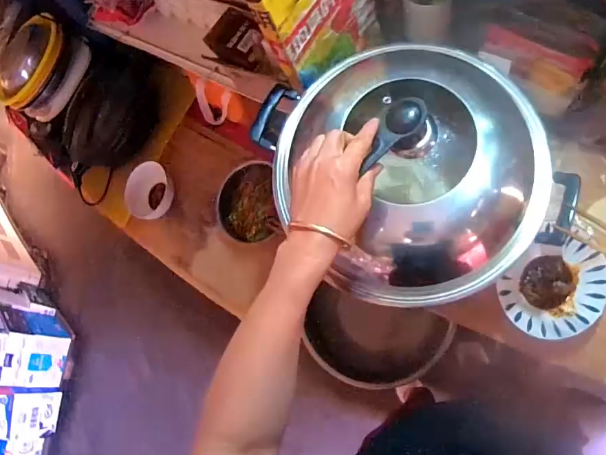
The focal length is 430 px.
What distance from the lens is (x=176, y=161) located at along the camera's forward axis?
119.4 cm

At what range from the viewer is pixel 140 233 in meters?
1.201

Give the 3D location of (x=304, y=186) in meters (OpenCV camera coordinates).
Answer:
(0.002, -0.037, 0.390)

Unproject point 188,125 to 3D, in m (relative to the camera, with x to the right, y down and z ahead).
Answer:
(-0.360, -0.288, 1.228)

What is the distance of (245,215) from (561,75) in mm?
753

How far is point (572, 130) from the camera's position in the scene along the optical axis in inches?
25.45

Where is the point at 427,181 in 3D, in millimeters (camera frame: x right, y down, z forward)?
(185, -69, 608)

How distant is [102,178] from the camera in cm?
129.3

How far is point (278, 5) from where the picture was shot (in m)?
0.459

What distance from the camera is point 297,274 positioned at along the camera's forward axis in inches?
14.32

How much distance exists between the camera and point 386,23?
706 mm

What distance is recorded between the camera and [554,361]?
0.636 metres

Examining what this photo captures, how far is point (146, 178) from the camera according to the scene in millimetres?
1138
